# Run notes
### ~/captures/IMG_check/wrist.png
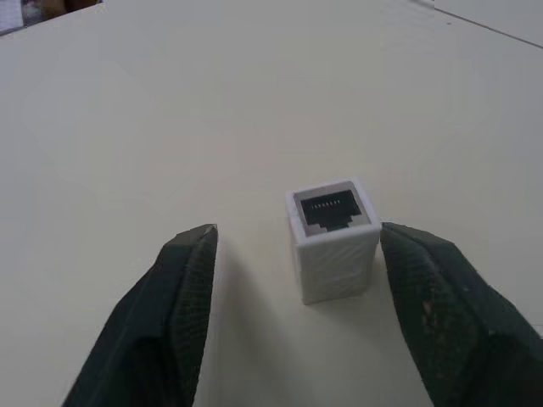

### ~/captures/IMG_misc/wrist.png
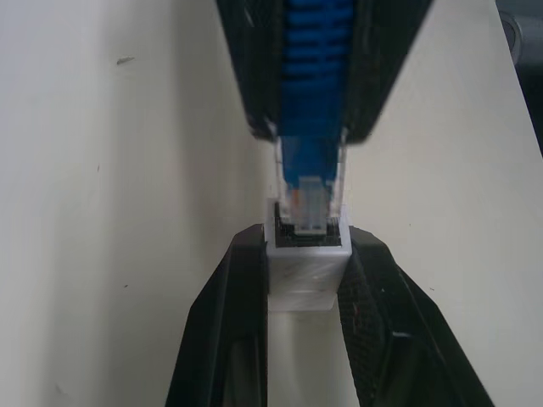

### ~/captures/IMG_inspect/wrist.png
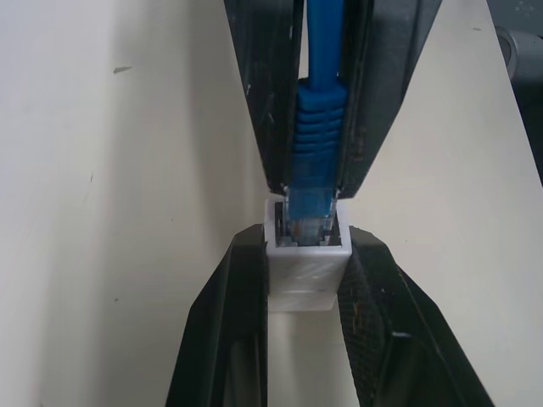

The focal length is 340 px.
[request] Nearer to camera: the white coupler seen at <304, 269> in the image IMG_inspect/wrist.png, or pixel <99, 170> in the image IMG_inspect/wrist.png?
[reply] The nearer to the camera, of the white coupler seen at <304, 269> in the image IMG_inspect/wrist.png and pixel <99, 170> in the image IMG_inspect/wrist.png, is the white coupler seen at <304, 269> in the image IMG_inspect/wrist.png.
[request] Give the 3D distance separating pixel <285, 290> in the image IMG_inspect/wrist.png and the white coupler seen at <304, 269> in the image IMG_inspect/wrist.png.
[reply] Measured point to point, pixel <285, 290> in the image IMG_inspect/wrist.png and the white coupler seen at <304, 269> in the image IMG_inspect/wrist.png are 1.1cm apart.
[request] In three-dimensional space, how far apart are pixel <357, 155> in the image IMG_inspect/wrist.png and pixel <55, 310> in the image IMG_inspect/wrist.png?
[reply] Going straight from pixel <357, 155> in the image IMG_inspect/wrist.png to pixel <55, 310> in the image IMG_inspect/wrist.png covers 10.7cm.
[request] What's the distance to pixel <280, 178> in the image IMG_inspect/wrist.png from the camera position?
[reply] The distance between the lens and pixel <280, 178> in the image IMG_inspect/wrist.png is 6.7cm.
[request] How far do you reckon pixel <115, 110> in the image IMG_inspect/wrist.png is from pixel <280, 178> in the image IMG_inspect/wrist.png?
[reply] In the real scene, pixel <115, 110> in the image IMG_inspect/wrist.png and pixel <280, 178> in the image IMG_inspect/wrist.png are separated by 9.8cm, point to point.
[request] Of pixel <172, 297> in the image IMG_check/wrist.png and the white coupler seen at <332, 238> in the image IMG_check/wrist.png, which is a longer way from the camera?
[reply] Of pixel <172, 297> in the image IMG_check/wrist.png and the white coupler seen at <332, 238> in the image IMG_check/wrist.png, the one with the larger depth is the white coupler seen at <332, 238> in the image IMG_check/wrist.png.
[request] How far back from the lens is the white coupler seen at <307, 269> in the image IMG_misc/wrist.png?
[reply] The camera sees the white coupler seen at <307, 269> in the image IMG_misc/wrist.png at a depth of 8.0cm.
